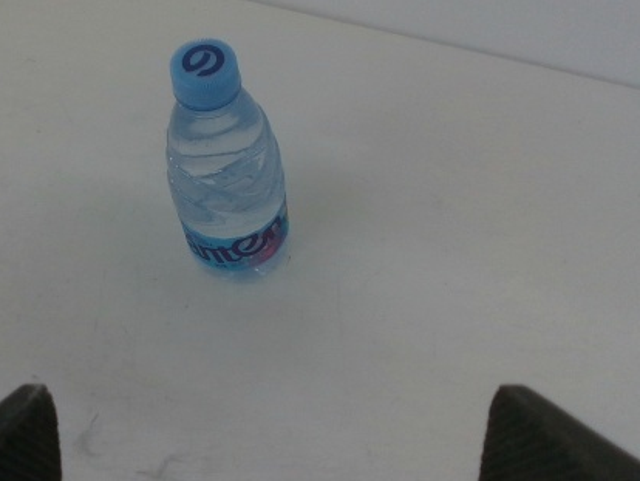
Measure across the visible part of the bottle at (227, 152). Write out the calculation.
True span: about 5.9 cm
Opposite edges: (168, 168), (275, 141)
Apparent span = sqrt((275 - 168)^2 + (168 - 141)^2) = 110 px
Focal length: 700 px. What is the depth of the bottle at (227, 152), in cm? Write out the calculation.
Distance from the camera = focal length * true span / apparent span = 700 * 5.9 / 110 = 37.5 cm
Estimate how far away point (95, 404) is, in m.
0.409
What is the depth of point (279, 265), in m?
0.446
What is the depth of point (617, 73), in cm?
50.0
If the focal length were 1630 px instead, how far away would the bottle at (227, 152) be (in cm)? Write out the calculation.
Distance from the camera = focal length * true span / apparent span = 1630 * 5.9 / 110 = 87.4 cm
